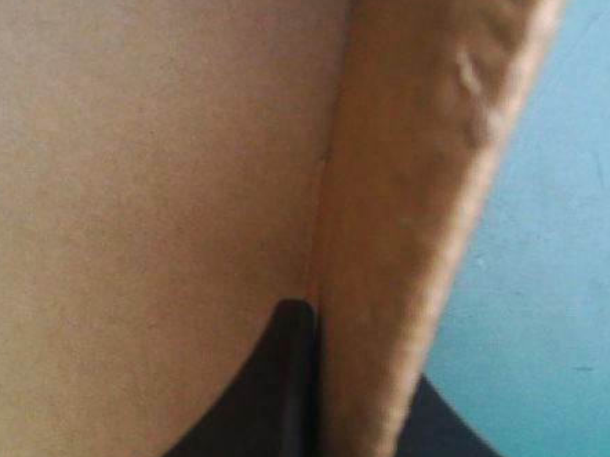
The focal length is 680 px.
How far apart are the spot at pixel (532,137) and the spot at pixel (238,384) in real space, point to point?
approximately 14.6 centimetres
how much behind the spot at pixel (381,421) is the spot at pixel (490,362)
approximately 14.0 centimetres
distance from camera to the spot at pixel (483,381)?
approximately 21.9 centimetres
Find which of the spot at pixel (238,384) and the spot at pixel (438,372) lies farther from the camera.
the spot at pixel (438,372)
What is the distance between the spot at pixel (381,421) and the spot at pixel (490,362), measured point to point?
approximately 15.0 centimetres
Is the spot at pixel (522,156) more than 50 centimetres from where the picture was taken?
no
